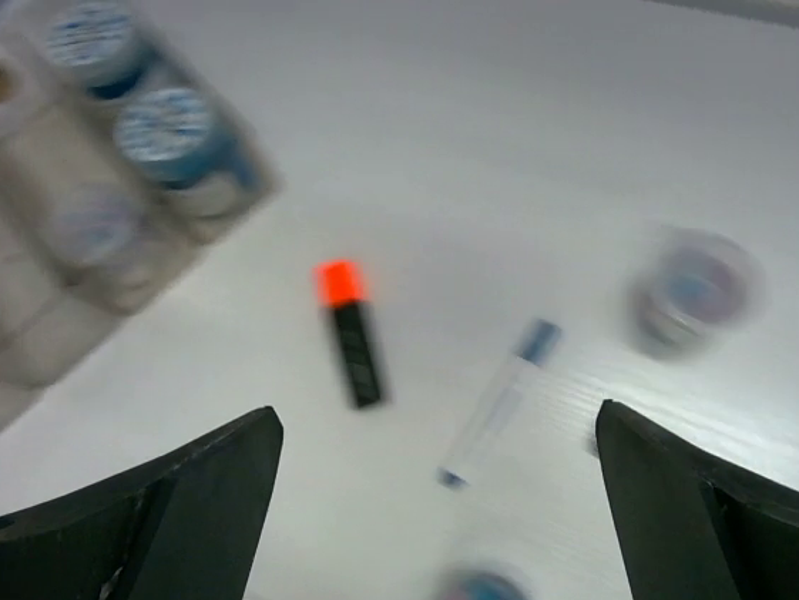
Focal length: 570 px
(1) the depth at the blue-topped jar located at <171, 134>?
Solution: About 36.6 cm
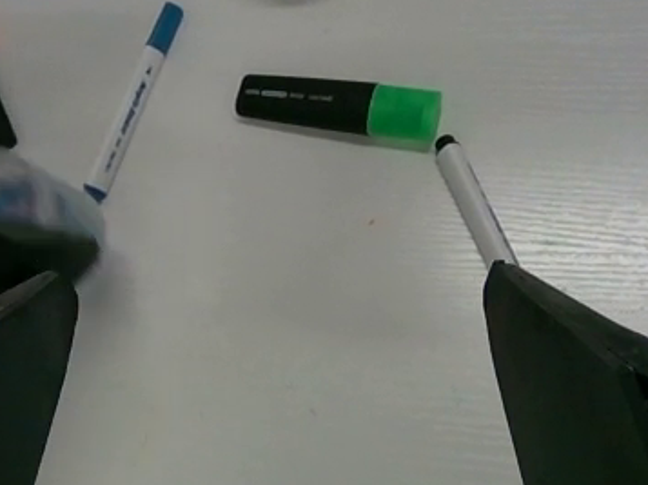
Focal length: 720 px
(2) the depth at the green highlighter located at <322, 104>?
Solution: About 35.6 cm
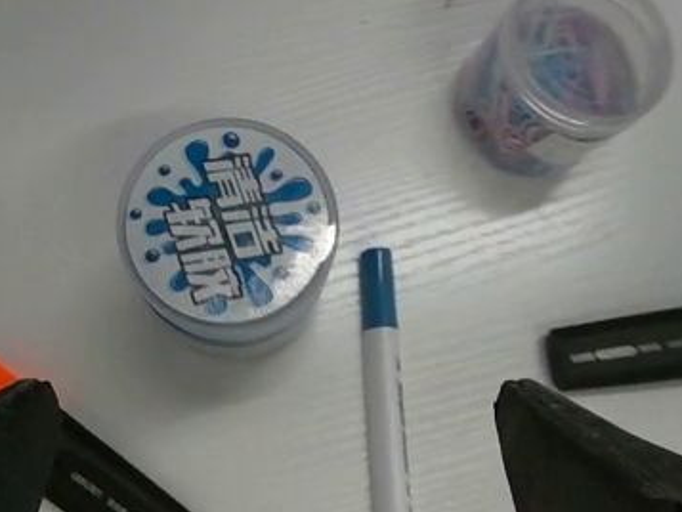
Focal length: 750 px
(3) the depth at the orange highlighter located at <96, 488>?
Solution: About 25.2 cm
